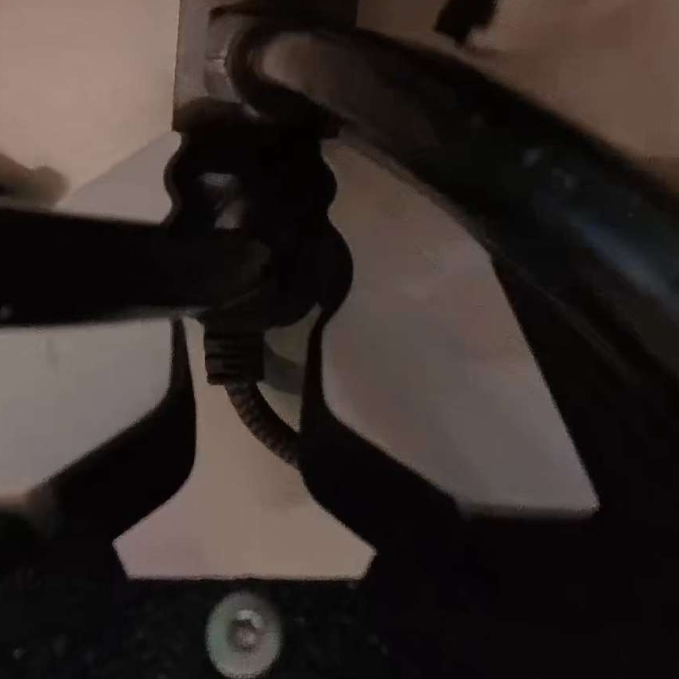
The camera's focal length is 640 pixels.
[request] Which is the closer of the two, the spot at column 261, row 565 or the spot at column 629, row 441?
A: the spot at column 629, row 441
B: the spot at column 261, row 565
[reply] A
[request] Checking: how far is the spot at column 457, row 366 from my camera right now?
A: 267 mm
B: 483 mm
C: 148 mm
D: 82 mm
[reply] D
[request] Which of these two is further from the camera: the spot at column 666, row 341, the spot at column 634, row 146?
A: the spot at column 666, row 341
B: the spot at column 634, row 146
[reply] B
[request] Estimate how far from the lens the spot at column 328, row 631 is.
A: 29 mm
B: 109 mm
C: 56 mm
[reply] C
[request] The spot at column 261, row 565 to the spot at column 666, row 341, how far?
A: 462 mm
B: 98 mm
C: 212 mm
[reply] C
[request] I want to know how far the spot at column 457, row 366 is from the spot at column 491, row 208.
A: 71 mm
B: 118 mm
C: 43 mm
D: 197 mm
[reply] C
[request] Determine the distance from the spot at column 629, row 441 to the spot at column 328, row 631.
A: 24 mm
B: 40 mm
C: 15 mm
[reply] B
